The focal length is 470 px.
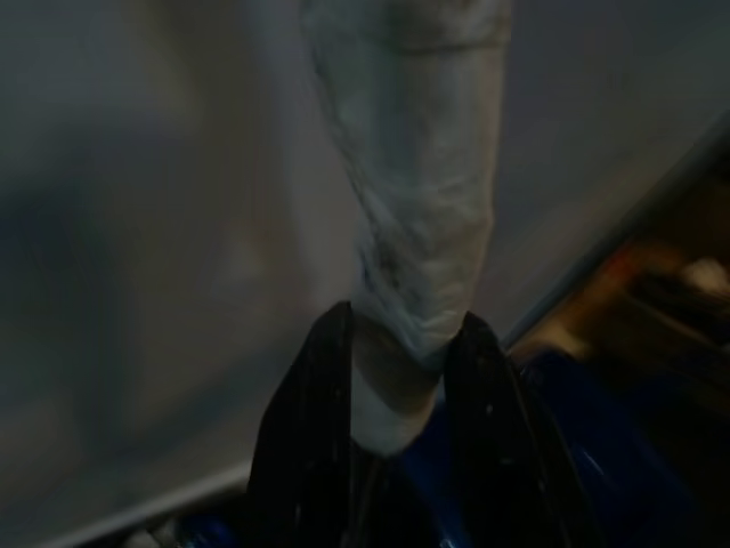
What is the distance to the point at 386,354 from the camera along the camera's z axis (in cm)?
9.4

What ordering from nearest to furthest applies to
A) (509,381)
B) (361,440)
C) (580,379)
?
(509,381) → (361,440) → (580,379)

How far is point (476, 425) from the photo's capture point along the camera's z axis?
2.88 inches

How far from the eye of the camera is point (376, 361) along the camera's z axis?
0.318 feet

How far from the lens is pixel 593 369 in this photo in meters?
0.865

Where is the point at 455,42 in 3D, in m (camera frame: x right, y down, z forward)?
(0.010, -0.027, 0.056)

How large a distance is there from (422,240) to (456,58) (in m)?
0.025

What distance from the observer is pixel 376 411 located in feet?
0.347

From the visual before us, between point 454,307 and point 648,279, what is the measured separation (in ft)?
3.141

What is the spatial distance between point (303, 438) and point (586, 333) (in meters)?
0.860

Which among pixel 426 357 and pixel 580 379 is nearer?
pixel 426 357

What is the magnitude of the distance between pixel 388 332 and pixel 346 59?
4.9cm

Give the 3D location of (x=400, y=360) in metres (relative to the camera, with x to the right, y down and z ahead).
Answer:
(0.006, 0.017, 0.094)

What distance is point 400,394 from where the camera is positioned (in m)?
0.101

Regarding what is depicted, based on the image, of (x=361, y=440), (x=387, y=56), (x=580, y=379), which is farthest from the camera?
(x=580, y=379)

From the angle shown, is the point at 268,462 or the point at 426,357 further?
the point at 426,357

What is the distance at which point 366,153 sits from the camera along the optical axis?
0.063 m

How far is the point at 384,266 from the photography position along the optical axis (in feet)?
0.249

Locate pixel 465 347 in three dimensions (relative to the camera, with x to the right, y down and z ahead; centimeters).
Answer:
(1.7, 1.3, 8.3)

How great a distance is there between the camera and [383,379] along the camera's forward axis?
3.91 inches

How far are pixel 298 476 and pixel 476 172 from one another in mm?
50

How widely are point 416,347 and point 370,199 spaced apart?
0.116 ft
